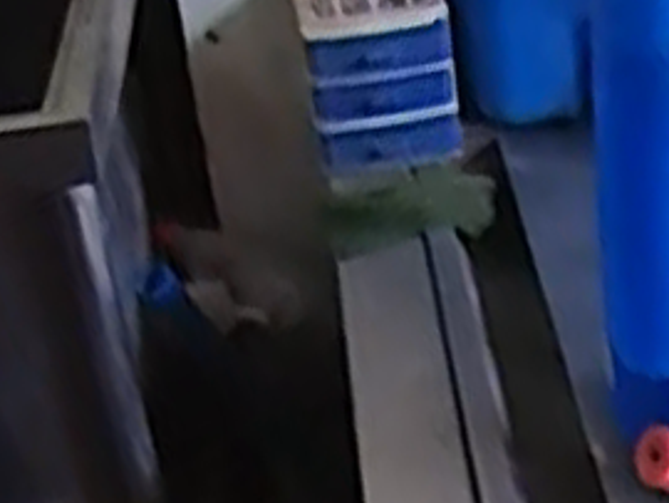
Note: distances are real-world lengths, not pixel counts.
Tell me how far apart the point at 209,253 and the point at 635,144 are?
37.16 inches

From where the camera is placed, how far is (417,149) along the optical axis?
1.625 m

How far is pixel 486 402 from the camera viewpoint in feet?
3.973

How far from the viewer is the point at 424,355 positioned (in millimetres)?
1438

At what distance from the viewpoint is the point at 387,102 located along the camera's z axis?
1.605m

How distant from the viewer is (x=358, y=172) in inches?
64.05

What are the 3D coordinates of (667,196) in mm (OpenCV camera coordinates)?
(201, -33, 961)

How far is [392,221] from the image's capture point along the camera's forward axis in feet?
5.112

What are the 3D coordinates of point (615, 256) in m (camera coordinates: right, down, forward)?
(0.183, 0.003, 1.036)

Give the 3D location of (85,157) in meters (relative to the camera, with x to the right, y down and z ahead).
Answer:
(-0.188, -0.071, 1.231)

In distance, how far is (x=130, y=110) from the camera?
163.0 centimetres

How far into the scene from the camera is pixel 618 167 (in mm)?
982

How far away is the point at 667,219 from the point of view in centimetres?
97.2

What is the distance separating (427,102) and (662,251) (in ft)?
2.099
